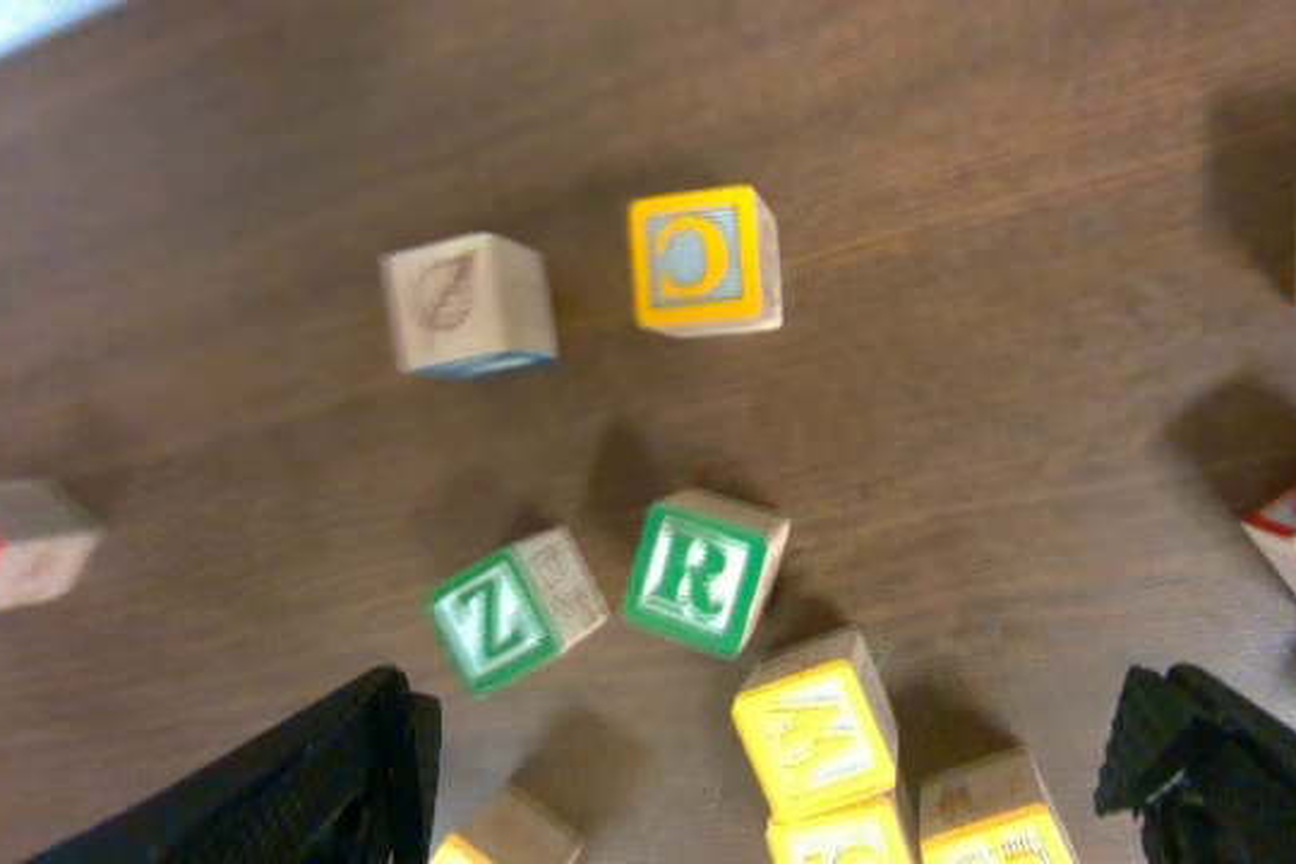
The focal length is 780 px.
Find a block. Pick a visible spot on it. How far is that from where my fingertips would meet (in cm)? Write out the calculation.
Where the fingertips would meet: pixel (733, 715), depth ≈ 9.5 cm
Block: pixel (711, 538), depth ≈ 18.5 cm
Ahead = object depth − fingertip depth = 18.5 − 9.5 = 9.0 cm
Right of the fingertips ≈ -0.5 cm
Down from the fingertips ≈ -0.9 cm
Distance = √(ahead² + right² + down²) = √(9.0² + (-0.5)² + (-0.9)²) = 9.1 cm
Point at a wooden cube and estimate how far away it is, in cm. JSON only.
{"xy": [814, 718], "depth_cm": 17.9}
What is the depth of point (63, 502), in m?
0.266
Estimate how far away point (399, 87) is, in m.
0.237
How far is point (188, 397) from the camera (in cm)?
25.8
